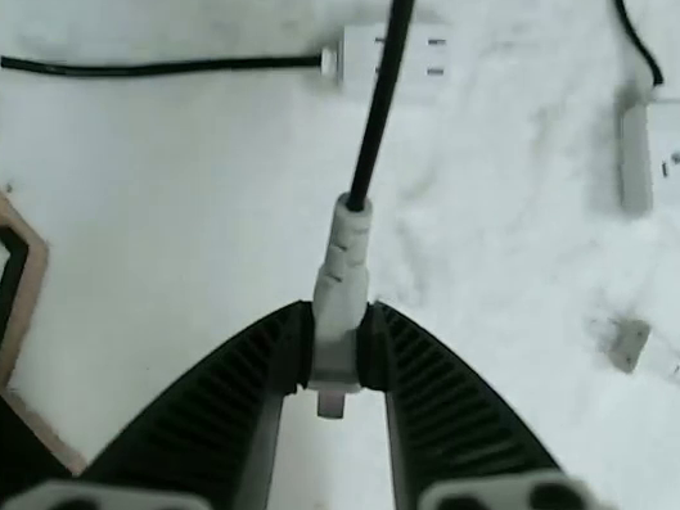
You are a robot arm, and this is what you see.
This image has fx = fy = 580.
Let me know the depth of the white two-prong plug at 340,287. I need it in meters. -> Maybe 0.130 meters.
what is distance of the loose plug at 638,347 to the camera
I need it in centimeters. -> Approximately 25.0 centimeters.
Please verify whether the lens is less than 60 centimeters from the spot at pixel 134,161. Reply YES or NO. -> YES
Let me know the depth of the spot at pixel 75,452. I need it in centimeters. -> About 25.0 centimeters.
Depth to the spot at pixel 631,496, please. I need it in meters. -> I'd estimate 0.260 meters.
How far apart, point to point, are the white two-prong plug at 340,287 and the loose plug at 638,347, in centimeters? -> About 17.8 centimeters.
